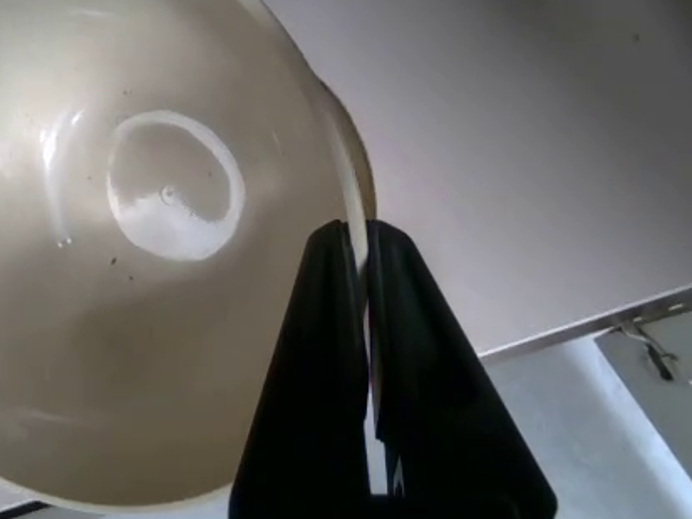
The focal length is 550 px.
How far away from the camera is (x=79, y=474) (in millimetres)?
155

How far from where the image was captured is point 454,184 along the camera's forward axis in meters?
0.202

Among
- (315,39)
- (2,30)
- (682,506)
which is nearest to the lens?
(2,30)

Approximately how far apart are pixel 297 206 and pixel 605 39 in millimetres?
127

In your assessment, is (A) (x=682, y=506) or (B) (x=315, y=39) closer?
(B) (x=315, y=39)

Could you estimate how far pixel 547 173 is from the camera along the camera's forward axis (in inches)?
7.65

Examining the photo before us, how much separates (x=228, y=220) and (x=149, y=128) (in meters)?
0.040

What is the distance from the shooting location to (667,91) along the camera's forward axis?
0.616 feet

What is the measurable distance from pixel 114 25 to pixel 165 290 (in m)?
0.084

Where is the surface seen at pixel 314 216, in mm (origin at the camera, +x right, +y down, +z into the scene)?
(-9, -12, 156)

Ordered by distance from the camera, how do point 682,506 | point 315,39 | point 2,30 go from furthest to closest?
point 682,506
point 315,39
point 2,30

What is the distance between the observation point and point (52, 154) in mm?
175

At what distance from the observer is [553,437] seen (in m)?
0.544

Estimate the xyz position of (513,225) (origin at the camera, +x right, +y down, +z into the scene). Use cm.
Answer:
(5.8, -1.2, 19.4)

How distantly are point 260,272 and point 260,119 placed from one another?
0.047 meters

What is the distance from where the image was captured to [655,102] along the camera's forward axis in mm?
188

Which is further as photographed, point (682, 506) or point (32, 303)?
point (682, 506)

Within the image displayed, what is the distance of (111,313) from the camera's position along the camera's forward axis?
181 millimetres

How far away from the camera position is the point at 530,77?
0.202m

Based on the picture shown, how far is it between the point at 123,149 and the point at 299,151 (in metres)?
0.065

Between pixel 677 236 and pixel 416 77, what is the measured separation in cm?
10.6

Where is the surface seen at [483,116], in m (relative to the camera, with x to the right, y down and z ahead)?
(0.050, -0.052, 0.203)
